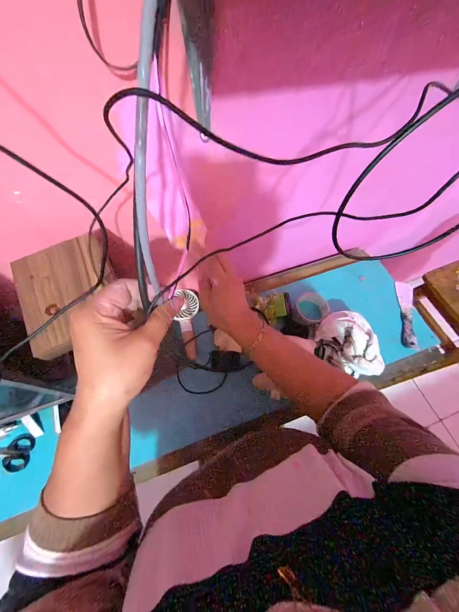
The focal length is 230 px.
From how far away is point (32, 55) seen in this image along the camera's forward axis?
0.222 metres

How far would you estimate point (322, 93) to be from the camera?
331 millimetres

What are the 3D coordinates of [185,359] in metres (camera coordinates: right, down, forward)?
(-0.108, 0.130, 0.561)

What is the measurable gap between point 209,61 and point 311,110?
0.612ft

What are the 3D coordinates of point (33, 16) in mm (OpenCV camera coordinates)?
(-181, -267, 212)

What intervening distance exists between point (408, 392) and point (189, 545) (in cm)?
158.8

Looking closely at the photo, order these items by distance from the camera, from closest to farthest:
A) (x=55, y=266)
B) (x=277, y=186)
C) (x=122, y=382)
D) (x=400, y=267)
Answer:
(x=122, y=382) < (x=55, y=266) < (x=277, y=186) < (x=400, y=267)

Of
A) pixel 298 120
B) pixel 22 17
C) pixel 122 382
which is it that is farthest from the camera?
pixel 298 120

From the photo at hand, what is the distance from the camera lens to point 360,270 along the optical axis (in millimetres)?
701

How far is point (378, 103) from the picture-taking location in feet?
1.118

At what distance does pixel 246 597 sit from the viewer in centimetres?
18.2

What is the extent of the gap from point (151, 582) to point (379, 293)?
0.749 meters

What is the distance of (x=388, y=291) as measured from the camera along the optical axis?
0.676 meters

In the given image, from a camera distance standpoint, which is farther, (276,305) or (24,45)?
(276,305)

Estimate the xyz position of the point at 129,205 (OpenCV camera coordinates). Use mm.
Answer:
(-155, -156, 356)

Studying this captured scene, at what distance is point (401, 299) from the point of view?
2.201 feet

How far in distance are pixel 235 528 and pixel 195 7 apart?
1.587 ft

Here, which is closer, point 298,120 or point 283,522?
point 283,522

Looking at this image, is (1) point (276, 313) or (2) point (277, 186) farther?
(1) point (276, 313)

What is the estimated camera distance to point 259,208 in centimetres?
44.9

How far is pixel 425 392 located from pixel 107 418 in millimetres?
1651

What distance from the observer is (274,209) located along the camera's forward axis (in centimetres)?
45.9

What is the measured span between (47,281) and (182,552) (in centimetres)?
33.6
